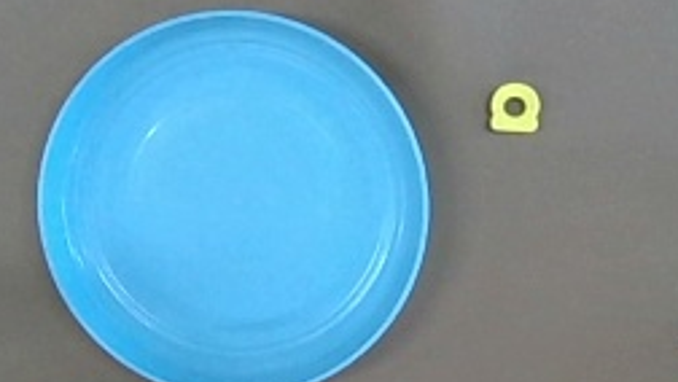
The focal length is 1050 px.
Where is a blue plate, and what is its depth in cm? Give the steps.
Location: (238, 205)
Edge pixels: (39, 205), (429, 205)
Apparent size = 429 − 39 = 390 px
Physical size ≈ 19.8 cm
Depth = focal length × physical size ÷ apparent size = 1050 × 19.8 ÷ 390 = 53.3 cm
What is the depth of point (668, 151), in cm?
53.8
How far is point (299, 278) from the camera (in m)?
0.546
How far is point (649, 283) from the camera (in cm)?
54.6
